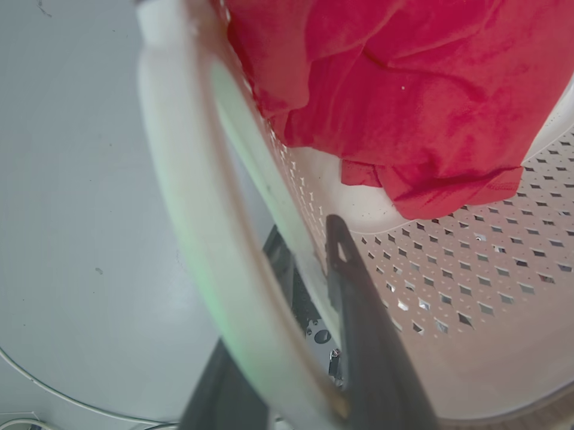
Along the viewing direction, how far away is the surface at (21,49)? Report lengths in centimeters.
40.9 cm.
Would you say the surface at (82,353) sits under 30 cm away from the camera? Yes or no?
No
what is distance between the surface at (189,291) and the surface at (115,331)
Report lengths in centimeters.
Around 15.0 cm.
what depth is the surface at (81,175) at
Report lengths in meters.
0.452 m or so.
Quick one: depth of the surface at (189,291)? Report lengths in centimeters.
Maybe 51.8 cm.
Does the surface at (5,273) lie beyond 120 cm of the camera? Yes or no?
No
